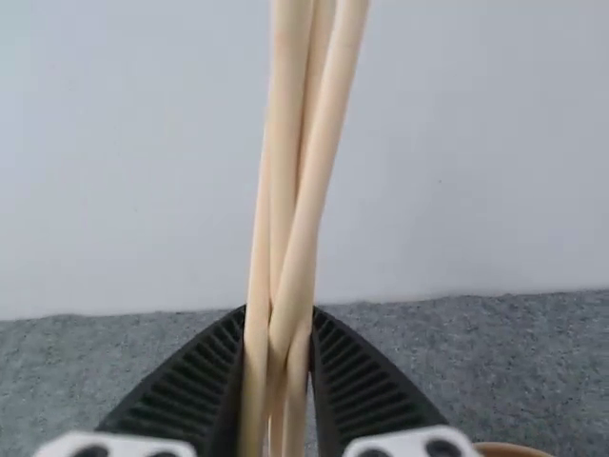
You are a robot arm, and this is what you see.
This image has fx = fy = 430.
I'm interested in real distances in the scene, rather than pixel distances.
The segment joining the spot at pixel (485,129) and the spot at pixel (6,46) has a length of 15 inches.
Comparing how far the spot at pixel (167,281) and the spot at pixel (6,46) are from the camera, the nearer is the spot at pixel (6,46).
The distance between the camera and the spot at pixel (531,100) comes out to 13 inches.
